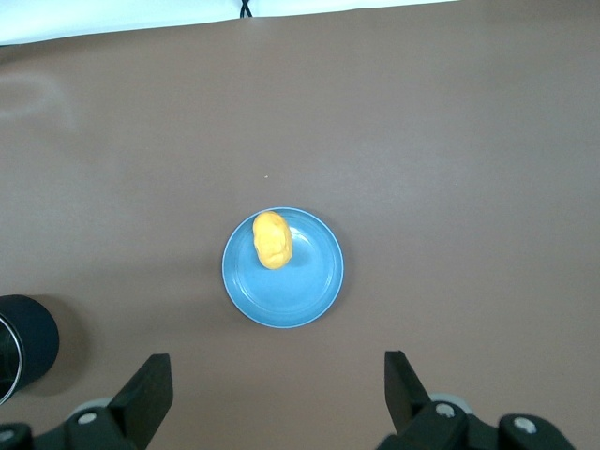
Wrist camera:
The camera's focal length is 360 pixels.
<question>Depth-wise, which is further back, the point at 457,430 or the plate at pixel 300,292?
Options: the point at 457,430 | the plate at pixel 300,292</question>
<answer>the plate at pixel 300,292</answer>
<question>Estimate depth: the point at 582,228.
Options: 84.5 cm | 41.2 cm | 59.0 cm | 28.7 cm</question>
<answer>59.0 cm</answer>
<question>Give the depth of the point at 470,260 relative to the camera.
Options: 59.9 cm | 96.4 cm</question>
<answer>59.9 cm</answer>
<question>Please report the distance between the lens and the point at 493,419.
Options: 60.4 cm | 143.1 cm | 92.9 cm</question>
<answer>60.4 cm</answer>
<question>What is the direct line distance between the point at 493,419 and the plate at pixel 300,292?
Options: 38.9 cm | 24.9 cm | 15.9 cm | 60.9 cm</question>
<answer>38.9 cm</answer>
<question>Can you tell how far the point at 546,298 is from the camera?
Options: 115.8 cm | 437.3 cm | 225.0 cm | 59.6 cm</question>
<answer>59.6 cm</answer>
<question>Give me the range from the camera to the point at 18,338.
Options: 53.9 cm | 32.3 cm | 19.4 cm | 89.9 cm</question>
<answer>53.9 cm</answer>
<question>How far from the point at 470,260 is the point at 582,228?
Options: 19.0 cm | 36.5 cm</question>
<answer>19.0 cm</answer>
